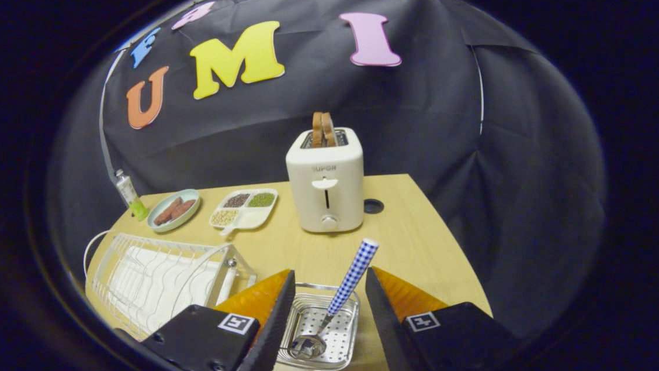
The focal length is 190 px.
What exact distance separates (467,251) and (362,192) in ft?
2.241

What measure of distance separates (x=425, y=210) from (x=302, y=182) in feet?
0.885

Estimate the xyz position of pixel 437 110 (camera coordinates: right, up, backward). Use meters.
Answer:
(0.355, 0.293, -0.505)

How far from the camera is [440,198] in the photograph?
663 mm

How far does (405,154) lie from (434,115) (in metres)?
0.192

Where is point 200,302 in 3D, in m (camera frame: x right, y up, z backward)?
(-0.207, -0.206, -0.183)

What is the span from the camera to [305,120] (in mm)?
536

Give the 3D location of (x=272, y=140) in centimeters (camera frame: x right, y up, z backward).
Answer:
(-17.8, 16.6, -56.1)

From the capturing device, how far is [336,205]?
0.287m

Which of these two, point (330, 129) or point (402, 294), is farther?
point (330, 129)

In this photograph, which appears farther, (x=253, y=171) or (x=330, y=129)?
(x=253, y=171)

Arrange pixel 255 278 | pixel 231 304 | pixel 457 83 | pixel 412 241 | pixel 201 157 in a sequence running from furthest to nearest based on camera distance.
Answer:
pixel 201 157 → pixel 457 83 → pixel 412 241 → pixel 255 278 → pixel 231 304

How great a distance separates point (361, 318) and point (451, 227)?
77.1 cm

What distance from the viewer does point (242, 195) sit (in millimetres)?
469

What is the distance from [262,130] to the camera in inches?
21.42

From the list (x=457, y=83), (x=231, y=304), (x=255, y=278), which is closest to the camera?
(x=231, y=304)

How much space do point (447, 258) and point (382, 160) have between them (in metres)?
0.426

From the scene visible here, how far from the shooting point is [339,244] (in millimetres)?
309

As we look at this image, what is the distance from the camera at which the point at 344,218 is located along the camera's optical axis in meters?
0.303

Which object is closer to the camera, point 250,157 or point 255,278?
point 255,278

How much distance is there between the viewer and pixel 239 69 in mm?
435

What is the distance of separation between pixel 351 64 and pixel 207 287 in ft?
2.300

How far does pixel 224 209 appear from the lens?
417 millimetres
